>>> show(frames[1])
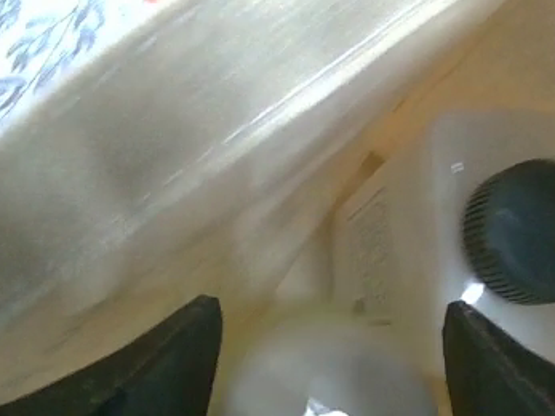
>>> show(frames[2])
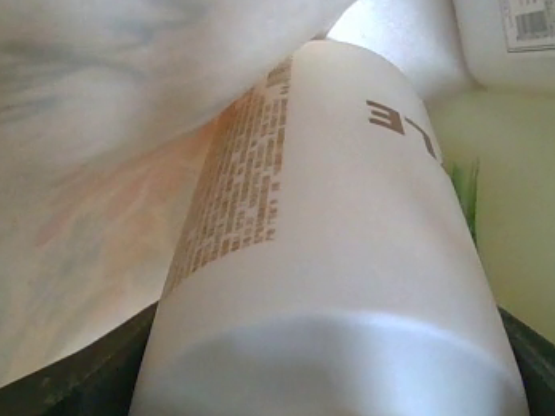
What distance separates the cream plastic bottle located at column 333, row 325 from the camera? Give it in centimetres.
Roughly 8.5 centimeters.

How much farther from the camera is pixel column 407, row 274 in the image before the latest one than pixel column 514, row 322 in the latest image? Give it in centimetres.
5.2 centimeters.

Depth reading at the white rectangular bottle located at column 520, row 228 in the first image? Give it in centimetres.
Roughly 14.4 centimeters.

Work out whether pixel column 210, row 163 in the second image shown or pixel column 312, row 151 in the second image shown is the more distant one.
Pixel column 210, row 163 in the second image shown.

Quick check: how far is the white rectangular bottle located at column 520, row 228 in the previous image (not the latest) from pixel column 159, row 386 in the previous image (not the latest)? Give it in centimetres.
Roughly 9.1 centimeters.

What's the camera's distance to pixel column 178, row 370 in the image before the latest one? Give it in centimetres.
Roughly 11.5 centimeters.

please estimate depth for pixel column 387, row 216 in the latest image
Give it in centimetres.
Roughly 10.8 centimeters.

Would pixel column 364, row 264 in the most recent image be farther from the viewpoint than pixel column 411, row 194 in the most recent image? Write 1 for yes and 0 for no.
0

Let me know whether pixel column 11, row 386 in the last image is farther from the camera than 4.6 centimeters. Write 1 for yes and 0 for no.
1

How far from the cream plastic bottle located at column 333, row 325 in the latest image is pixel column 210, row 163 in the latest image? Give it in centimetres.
Roughly 7.4 centimeters.

